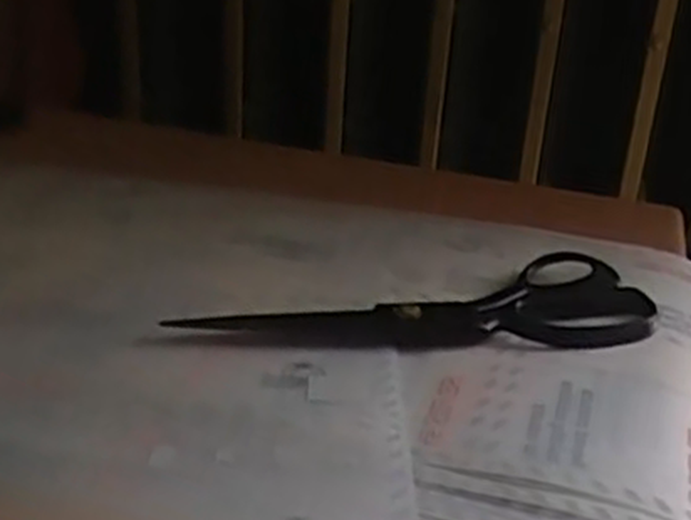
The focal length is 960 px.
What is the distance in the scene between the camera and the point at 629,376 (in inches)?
17.81

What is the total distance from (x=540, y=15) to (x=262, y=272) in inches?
17.42

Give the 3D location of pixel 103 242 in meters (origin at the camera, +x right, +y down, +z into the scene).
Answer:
(-0.135, -0.010, 0.533)

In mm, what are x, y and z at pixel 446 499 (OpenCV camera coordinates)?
(39, 93, 371)

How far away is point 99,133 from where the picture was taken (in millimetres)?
716

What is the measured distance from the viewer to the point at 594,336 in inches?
18.66

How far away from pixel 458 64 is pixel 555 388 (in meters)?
0.541

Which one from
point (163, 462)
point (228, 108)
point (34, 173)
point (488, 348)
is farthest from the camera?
point (228, 108)

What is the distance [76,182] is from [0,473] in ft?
0.960

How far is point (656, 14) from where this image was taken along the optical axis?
2.736 feet

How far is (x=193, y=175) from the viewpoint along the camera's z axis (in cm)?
65.3

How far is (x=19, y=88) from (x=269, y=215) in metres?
0.256

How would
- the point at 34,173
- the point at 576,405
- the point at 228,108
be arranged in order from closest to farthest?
1. the point at 576,405
2. the point at 34,173
3. the point at 228,108

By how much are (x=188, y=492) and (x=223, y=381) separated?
7.6 centimetres

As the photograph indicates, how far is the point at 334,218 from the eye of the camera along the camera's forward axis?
592 millimetres

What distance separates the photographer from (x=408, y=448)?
0.393 meters

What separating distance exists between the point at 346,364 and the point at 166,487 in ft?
0.379

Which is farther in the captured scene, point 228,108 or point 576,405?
point 228,108

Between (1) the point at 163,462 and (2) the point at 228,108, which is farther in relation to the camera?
(2) the point at 228,108

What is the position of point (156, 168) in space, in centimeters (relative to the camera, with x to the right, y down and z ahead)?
(-12.8, -6.2, 65.3)

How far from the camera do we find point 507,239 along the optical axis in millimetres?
570

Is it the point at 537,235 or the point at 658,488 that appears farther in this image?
the point at 537,235

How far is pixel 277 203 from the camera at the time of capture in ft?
1.986
